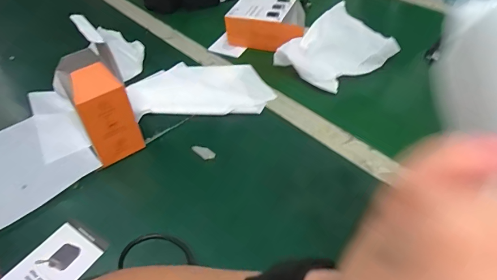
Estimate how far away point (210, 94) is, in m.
0.599
